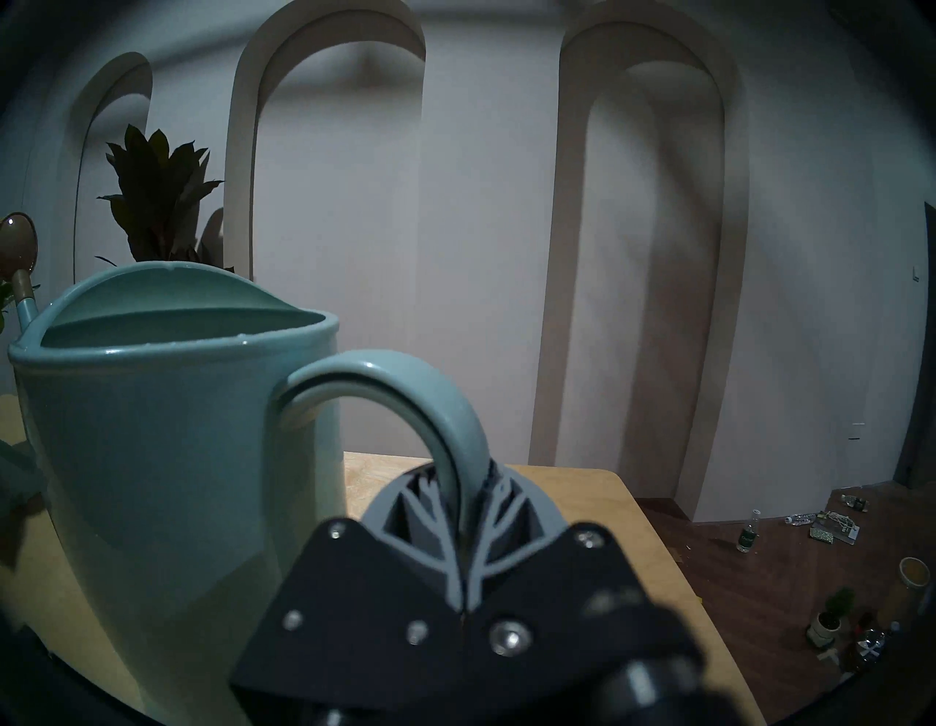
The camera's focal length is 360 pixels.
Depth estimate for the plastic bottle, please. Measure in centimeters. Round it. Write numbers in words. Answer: One hundred twenty-three centimetres.
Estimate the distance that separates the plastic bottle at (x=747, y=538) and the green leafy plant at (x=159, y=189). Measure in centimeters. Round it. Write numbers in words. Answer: Two hundred sixty-two centimetres.
